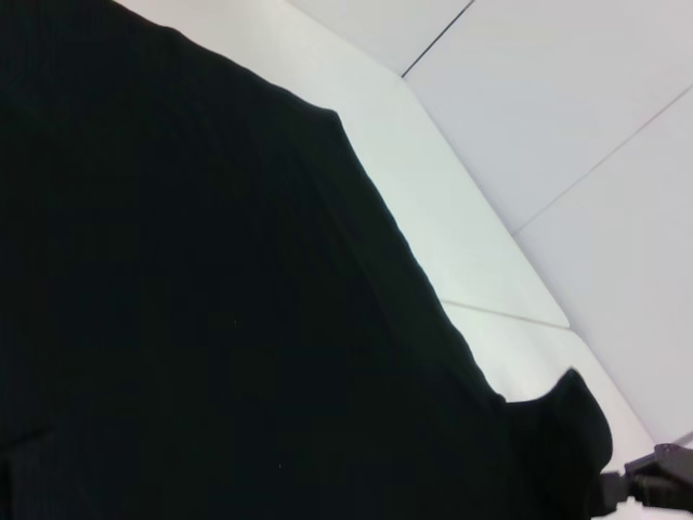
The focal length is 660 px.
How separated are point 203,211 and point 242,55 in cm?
32.0

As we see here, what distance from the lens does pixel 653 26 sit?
0.935m

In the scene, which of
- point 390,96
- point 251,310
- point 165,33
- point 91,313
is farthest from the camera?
point 390,96

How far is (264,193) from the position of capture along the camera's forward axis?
0.569 metres

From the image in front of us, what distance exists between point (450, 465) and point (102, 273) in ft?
0.940

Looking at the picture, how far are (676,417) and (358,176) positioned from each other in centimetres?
52.3

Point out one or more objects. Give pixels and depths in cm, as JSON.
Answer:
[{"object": "shirt", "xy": [195, 325], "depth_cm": 40.0}]

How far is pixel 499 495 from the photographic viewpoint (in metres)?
0.511

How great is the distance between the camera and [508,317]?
31.42 inches

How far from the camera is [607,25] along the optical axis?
97.8 cm

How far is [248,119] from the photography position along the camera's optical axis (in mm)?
642

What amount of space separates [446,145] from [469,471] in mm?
722

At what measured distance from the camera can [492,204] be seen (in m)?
1.079

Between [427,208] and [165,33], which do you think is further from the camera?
[427,208]

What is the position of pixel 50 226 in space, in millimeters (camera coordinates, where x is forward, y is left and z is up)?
(372, 161, 21)

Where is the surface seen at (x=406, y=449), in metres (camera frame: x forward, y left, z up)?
(0.467, -0.048, -0.131)

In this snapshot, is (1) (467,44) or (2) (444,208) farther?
(1) (467,44)

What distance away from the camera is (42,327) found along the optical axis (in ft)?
1.064
